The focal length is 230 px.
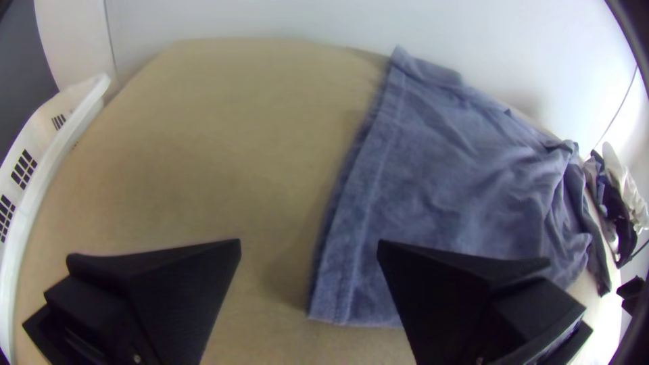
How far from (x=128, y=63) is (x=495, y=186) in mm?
855

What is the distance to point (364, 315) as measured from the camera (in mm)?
114

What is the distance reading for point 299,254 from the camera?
0.136 m

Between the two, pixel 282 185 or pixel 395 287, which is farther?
pixel 282 185

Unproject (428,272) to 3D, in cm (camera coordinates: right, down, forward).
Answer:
(4.0, 2.8, 6.6)

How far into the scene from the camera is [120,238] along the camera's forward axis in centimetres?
12.3

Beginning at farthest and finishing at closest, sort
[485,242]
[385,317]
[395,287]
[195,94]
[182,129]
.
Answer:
[195,94] → [182,129] → [485,242] → [385,317] → [395,287]

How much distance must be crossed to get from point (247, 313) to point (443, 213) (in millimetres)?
153

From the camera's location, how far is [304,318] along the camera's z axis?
114mm

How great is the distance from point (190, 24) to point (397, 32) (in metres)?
0.460

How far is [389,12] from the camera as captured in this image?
13.69 inches

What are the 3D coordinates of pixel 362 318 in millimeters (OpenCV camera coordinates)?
(31, 74, 114)

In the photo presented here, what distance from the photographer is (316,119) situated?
8.05 inches

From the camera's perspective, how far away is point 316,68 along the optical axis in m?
0.262

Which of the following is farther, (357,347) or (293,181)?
(293,181)

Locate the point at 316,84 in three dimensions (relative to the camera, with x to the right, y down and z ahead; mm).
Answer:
(9, -113, 239)

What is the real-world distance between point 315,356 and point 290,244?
0.069 metres

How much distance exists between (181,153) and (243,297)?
0.124m

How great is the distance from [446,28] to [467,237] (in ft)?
1.493

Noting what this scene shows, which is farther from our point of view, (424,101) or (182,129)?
(424,101)

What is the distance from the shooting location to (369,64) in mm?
287

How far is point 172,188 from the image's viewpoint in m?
0.150

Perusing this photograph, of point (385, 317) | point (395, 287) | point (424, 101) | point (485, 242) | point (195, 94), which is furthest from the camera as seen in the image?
point (424, 101)
